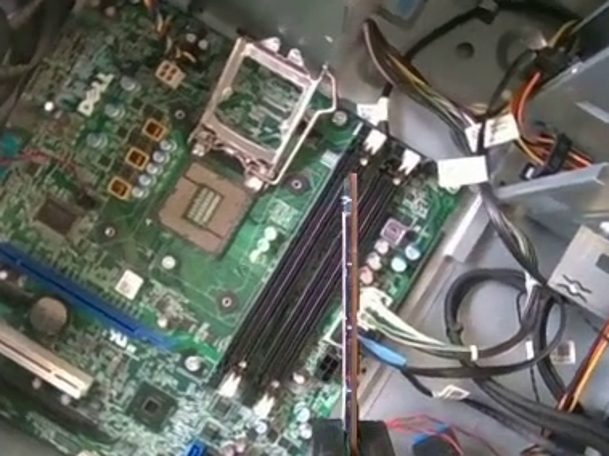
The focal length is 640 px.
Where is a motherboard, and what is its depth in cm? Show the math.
Position in the image: (129, 286)
Edges: (51, 446), (284, 53)
Size in pixels = √((284 − 51)² + (446 − 53)²) = 457 px
Real size ≈ 24.9 cm
Depth = focal length × real size ÷ size in pixels = 640 × 24.9 ÷ 457 = 34.9 cm
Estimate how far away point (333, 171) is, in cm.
34.2
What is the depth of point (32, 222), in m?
0.350
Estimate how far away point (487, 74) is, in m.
0.359
